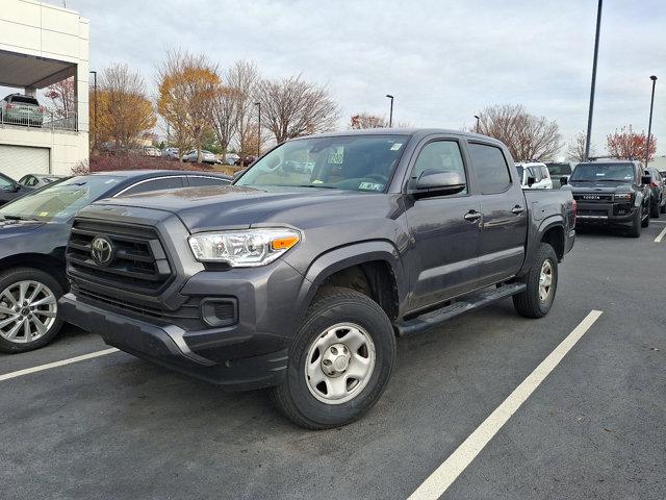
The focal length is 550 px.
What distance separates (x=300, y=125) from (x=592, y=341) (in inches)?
1314

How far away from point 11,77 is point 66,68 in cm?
480

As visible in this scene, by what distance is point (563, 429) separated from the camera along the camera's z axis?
3.34 metres

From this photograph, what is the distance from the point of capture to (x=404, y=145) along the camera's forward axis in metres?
4.02

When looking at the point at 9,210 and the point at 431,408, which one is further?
the point at 9,210

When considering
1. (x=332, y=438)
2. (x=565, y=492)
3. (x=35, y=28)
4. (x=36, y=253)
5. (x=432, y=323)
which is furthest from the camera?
(x=35, y=28)

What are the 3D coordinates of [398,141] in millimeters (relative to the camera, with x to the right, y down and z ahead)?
(482, -806, 4102)

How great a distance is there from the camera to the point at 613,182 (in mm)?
13766

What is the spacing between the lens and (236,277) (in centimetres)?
279

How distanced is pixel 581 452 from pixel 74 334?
437 cm

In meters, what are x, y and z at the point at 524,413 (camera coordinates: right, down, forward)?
(1.24, 1.05, 3.57)

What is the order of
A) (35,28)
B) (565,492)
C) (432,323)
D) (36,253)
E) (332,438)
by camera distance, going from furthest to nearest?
(35,28), (36,253), (432,323), (332,438), (565,492)

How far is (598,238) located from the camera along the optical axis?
13469mm

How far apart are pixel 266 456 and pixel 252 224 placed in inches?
50.1

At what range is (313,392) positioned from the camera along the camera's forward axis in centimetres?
321

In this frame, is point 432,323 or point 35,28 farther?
point 35,28

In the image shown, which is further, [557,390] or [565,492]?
[557,390]

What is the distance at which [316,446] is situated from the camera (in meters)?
3.14

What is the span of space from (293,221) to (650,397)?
2.80 m

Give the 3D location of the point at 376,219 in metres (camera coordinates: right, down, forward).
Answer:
(0.27, -0.19, 3.45)

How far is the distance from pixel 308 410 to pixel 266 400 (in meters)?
0.65

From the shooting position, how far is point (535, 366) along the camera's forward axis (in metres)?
4.43

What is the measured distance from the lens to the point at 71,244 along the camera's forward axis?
11.8ft
